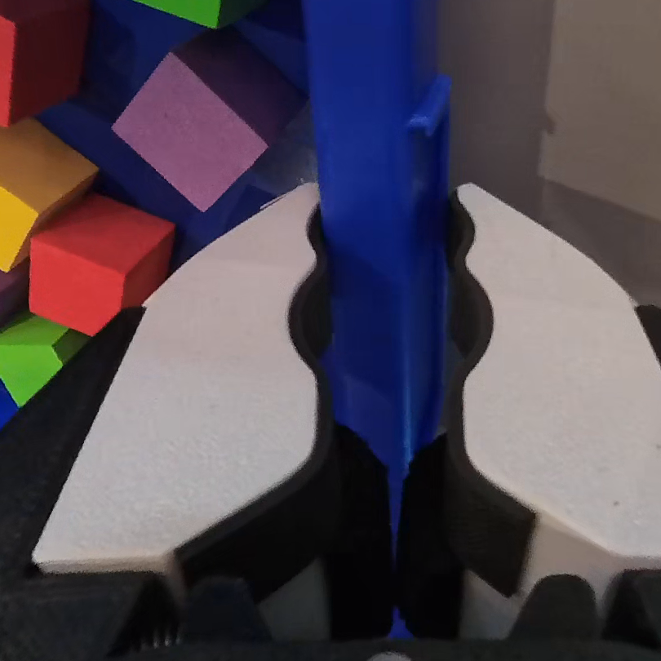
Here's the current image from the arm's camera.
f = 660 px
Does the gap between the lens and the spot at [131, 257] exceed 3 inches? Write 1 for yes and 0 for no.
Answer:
1
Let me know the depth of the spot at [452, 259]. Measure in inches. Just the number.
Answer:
5.0
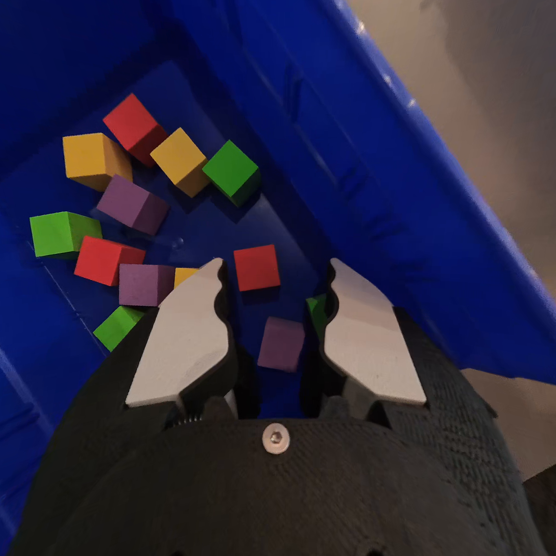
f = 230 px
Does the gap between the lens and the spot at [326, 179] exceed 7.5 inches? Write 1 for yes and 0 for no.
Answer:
0
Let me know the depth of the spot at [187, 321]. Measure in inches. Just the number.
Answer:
3.3
